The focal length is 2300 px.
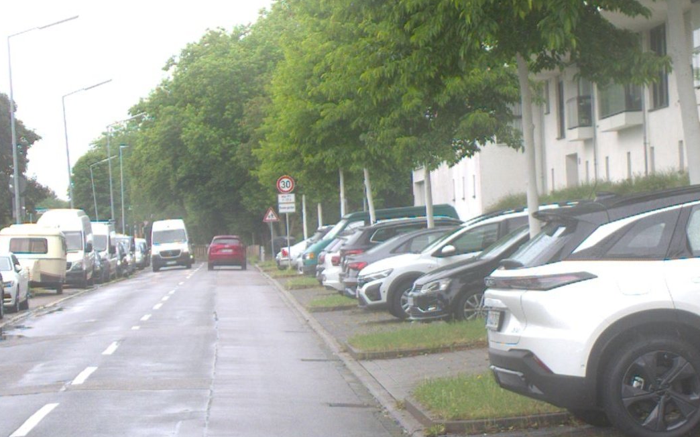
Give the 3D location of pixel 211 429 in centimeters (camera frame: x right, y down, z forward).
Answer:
(-106, 161, 1759)

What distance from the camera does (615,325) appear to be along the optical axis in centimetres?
1488

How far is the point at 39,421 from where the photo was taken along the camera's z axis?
18677 millimetres

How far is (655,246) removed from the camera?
1513cm

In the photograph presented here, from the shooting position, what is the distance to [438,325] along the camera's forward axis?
30.3m

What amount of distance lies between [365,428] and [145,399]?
11.3 ft

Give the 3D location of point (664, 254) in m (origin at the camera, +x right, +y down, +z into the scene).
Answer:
(2.05, 0.23, 15.05)

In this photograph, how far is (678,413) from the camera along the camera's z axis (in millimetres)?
14982

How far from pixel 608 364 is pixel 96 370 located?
12.2 meters

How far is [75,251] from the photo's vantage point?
7031 cm

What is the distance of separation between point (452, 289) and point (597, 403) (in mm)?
17063

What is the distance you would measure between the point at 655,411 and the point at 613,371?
37 cm

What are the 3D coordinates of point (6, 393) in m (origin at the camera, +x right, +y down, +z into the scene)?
(-3.53, 1.79, 23.44)

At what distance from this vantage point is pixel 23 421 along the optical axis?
61.8ft

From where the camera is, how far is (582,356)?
586 inches

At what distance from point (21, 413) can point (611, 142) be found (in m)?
58.3

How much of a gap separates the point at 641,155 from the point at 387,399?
4987 cm

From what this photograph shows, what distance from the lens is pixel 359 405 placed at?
68.4ft
